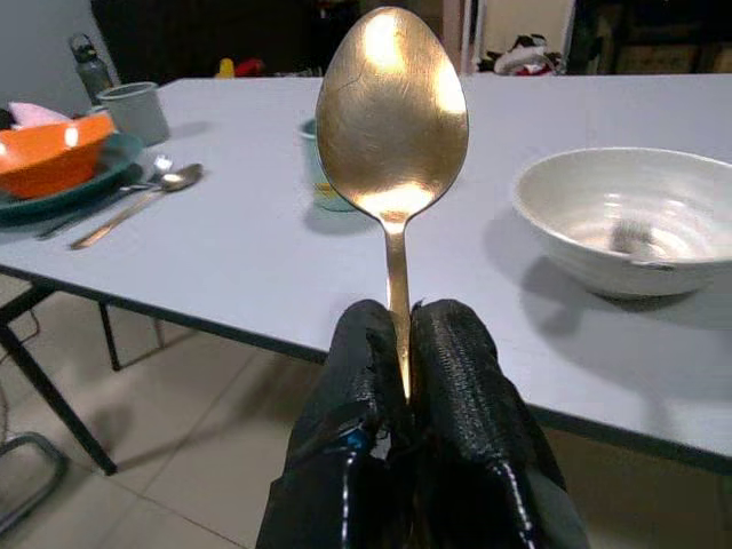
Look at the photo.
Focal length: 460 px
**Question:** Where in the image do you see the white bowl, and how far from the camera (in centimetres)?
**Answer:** <623, 217>, 36.1cm

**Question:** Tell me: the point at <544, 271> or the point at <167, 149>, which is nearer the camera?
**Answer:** point at <544, 271>

